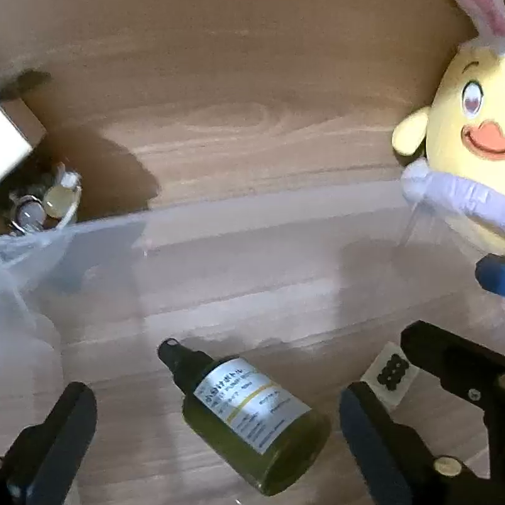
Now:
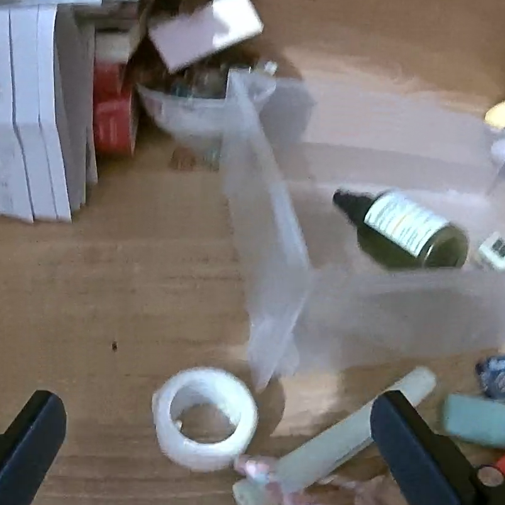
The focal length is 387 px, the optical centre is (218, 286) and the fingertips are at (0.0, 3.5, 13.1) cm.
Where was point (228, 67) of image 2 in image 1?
[15, 200]
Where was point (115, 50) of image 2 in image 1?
out of view
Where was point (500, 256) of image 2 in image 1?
[390, 389]
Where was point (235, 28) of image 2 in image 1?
out of view
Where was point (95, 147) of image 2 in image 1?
out of view
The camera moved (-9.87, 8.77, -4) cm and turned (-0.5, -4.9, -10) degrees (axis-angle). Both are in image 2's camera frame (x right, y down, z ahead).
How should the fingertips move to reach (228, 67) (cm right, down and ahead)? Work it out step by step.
Same point in image 1: (15, 200)
Lens distortion: too large to triangulate
Estimated depth ≈ 25.0 cm
Right of the camera ≈ 0.7 cm
Down from the camera ≈ -16.0 cm
From the fingertips = (right, down, depth) - fingertips = (0.7, -16.0, 25.0) - (0.0, 3.5, 13.1) = (0.7, -19.5, 11.9) cm
Between the fingers? no
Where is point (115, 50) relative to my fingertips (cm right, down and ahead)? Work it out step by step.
Same point in image 1: out of view, so can't triangulate
Estimated depth ≈ 19.7 cm
Right of the camera ≈ -6.2 cm
Down from the camera ≈ -14.3 cm
From the fingertips = (right, down, depth) - fingertips = (-6.2, -14.3, 19.7) - (0.0, 3.5, 13.1) = (-6.2, -17.8, 6.6) cm
Between the fingers? no
